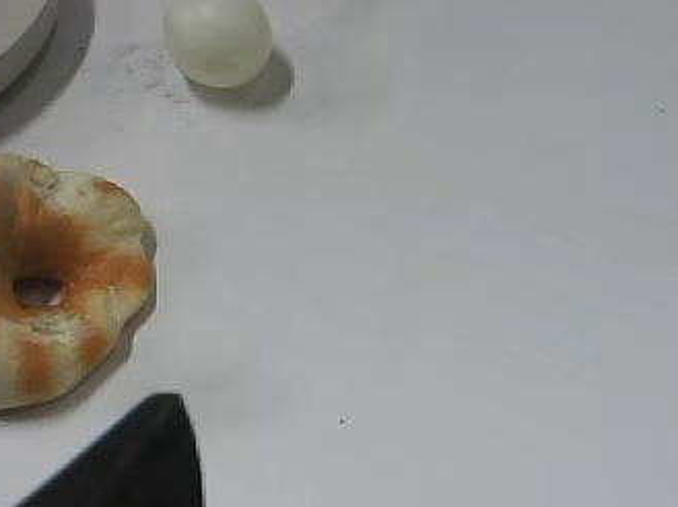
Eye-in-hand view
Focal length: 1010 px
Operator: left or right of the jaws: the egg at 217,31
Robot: Left
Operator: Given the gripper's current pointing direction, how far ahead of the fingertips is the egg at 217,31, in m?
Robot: 0.350 m
